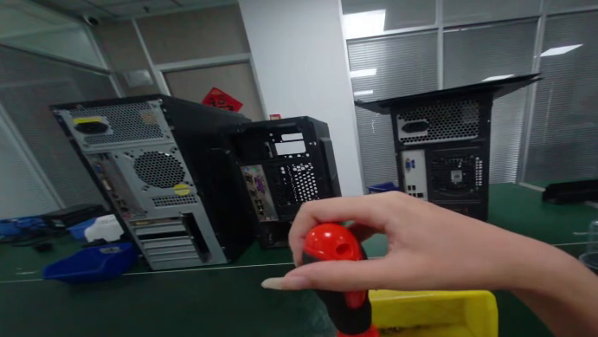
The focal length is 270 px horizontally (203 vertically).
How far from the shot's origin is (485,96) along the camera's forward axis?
43.5 centimetres

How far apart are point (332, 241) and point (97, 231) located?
1088 mm

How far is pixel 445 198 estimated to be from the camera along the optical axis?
19.12 inches

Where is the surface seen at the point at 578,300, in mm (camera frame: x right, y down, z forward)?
(112, 69, 79)

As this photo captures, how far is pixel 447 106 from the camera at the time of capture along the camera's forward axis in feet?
1.524

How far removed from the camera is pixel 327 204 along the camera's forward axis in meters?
0.134

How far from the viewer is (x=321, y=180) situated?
1.834 feet

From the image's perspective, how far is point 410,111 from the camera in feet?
1.621

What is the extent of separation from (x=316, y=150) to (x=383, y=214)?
42.7 cm

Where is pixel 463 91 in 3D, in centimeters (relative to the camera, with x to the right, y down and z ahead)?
(26.7, -16.8, 44.1)

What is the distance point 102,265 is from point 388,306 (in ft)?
1.967

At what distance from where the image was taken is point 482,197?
1.474 ft

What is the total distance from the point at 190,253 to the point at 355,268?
1.856ft

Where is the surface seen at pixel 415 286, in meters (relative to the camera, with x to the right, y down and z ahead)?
(0.048, 0.064, 0.097)

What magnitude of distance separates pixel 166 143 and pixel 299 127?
231 millimetres

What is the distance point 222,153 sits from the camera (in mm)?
596

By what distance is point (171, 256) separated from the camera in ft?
1.942
